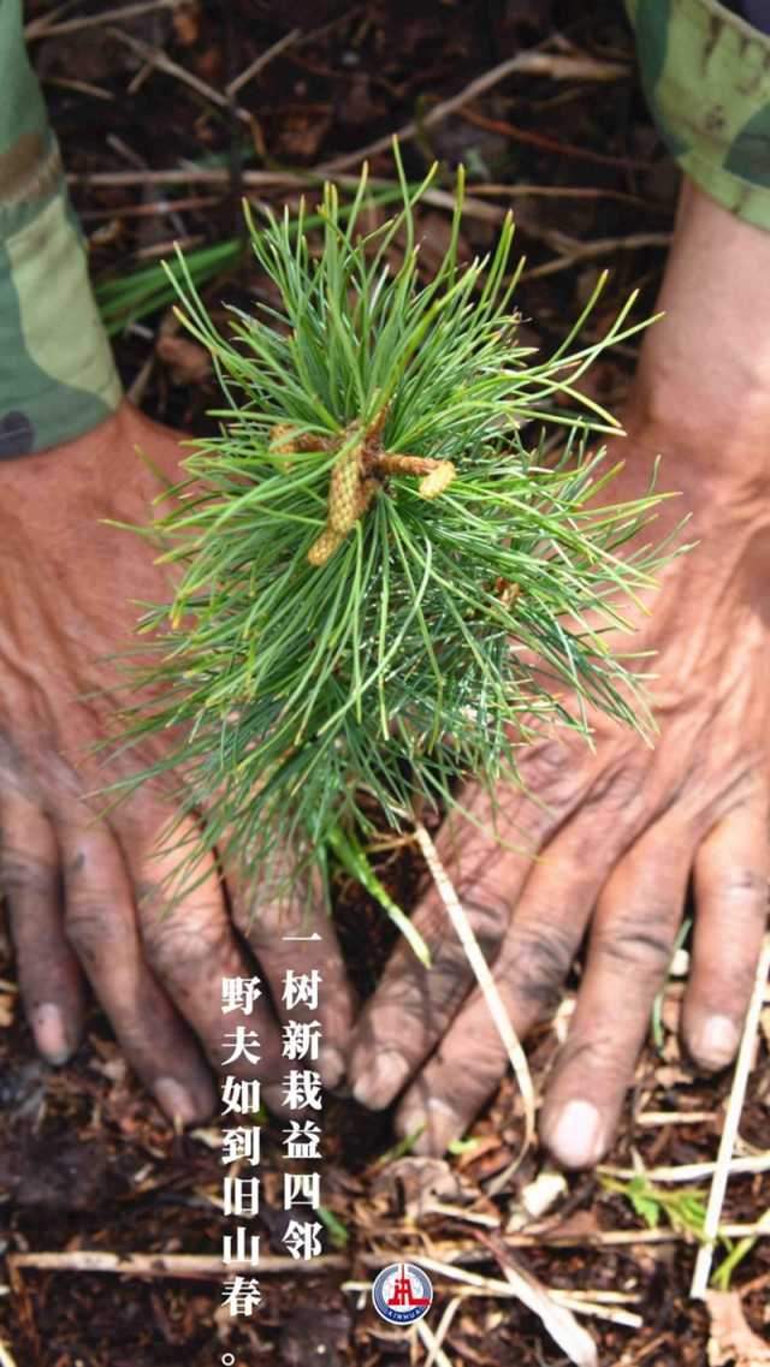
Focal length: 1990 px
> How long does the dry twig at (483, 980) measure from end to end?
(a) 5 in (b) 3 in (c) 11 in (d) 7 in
b
